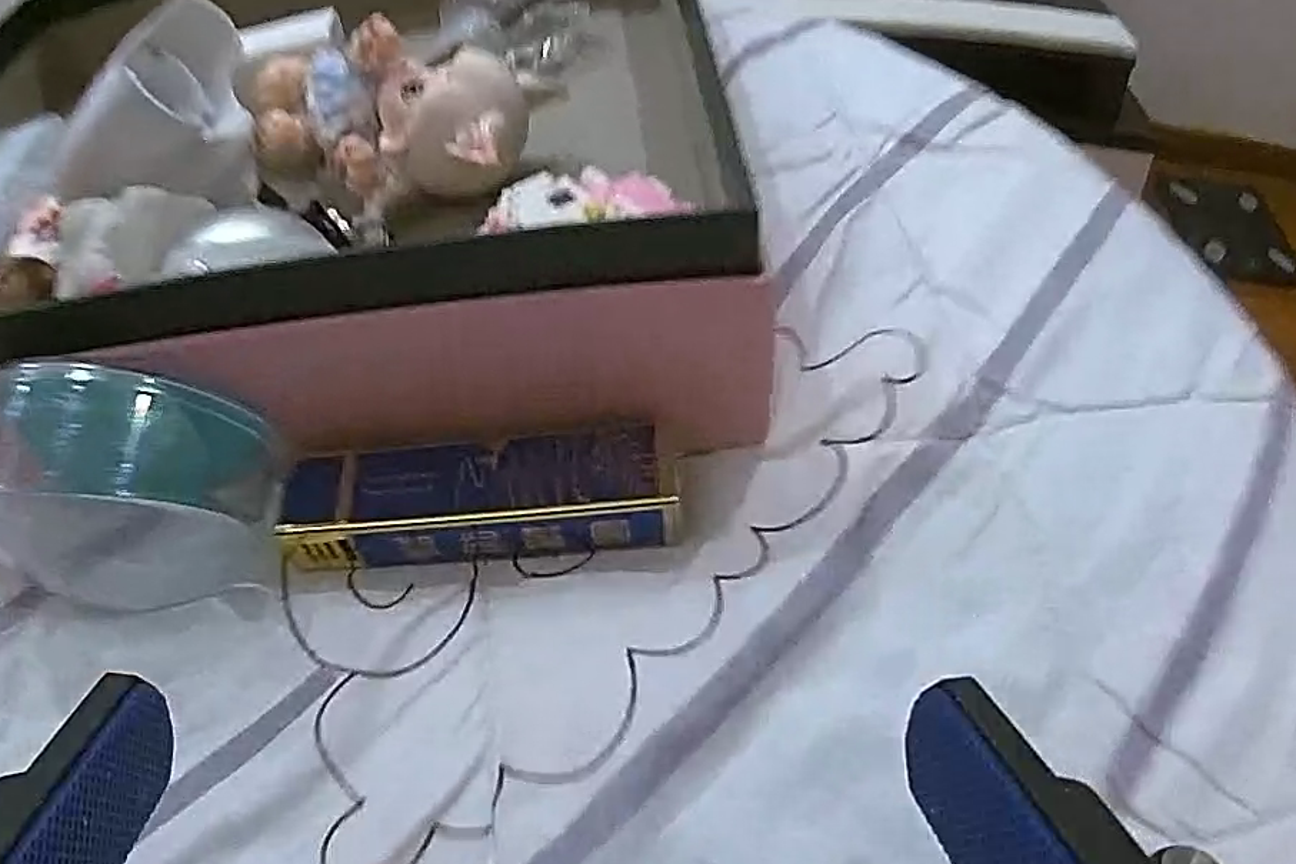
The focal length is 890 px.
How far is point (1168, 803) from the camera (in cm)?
11.4
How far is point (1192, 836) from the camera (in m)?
0.109
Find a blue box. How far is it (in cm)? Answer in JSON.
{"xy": [480, 509], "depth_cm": 16.5}
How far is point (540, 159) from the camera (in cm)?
24.8
